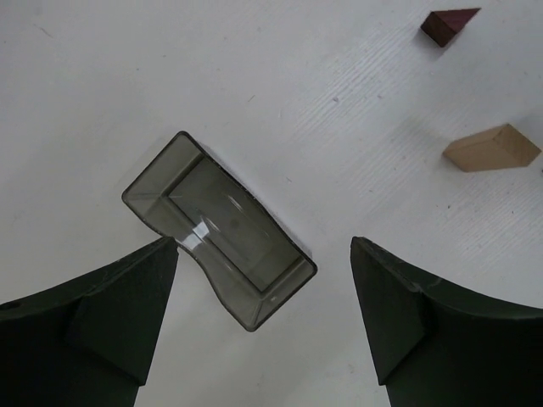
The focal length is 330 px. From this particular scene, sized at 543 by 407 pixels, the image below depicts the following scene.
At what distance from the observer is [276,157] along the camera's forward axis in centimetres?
32.5

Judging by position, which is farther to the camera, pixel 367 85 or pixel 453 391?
pixel 367 85

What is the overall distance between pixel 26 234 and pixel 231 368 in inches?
10.35

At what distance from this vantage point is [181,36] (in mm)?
327

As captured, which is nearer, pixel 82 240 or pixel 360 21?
pixel 360 21

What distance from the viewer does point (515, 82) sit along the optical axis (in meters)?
0.299

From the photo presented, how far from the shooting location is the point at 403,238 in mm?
317

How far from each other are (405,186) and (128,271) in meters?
0.274

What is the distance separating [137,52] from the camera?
33.2cm

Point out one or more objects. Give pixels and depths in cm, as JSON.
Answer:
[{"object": "tan block", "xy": [492, 148], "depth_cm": 23.4}, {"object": "dark translucent rectangular bin", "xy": [220, 230], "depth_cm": 33.5}]

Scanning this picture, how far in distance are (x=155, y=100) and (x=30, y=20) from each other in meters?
0.157

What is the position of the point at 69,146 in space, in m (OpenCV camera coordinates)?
(-0.214, -0.065, 0.345)

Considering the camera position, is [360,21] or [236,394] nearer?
[360,21]

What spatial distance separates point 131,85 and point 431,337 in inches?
13.89

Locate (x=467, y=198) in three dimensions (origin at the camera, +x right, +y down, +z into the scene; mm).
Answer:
(182, -9, 309)

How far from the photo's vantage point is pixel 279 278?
0.331m

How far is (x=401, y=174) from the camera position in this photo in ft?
1.031

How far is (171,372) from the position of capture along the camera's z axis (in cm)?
34.9
